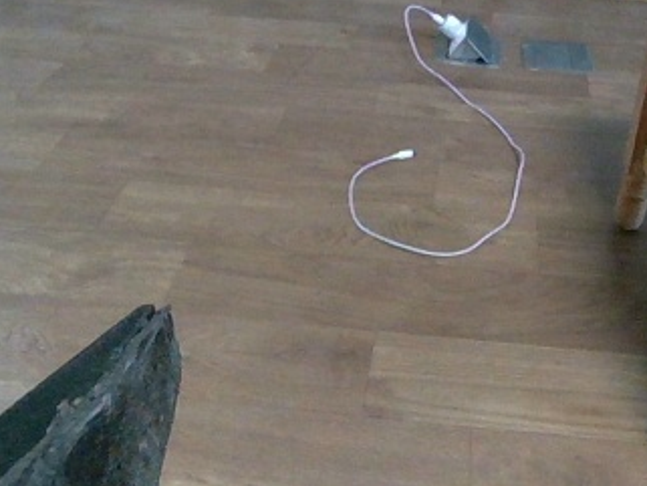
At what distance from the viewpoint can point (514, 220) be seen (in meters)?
1.018

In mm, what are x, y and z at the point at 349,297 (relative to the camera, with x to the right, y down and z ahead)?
(32, 61, 919)

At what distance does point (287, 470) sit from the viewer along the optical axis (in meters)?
0.741

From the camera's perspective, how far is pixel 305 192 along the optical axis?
3.547 feet

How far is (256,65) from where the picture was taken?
1.388 metres

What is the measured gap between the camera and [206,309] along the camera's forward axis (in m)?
0.916

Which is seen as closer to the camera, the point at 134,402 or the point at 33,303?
the point at 134,402

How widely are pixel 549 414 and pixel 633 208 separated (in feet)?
1.112

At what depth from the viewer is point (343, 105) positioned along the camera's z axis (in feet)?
4.151

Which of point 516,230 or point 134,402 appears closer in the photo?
point 134,402

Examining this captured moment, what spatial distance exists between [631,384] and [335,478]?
1.024 ft

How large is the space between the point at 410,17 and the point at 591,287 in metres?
0.809

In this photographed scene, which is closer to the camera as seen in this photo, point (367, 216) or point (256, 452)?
point (256, 452)

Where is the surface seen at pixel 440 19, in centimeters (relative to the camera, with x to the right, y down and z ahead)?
(21.7, -41.4, 145.1)

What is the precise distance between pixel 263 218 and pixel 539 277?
35.4 centimetres

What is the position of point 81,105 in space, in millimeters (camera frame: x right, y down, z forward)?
(-373, -215, 1289)

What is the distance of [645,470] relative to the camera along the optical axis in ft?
2.334

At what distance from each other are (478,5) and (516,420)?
1066mm

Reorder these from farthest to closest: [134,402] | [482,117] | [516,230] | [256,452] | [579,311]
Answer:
[482,117] > [516,230] > [579,311] > [256,452] > [134,402]

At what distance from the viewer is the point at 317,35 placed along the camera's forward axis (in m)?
1.484

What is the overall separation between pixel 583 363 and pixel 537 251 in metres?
0.189

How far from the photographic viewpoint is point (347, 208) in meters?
1.050

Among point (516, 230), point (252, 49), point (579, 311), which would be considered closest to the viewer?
point (579, 311)
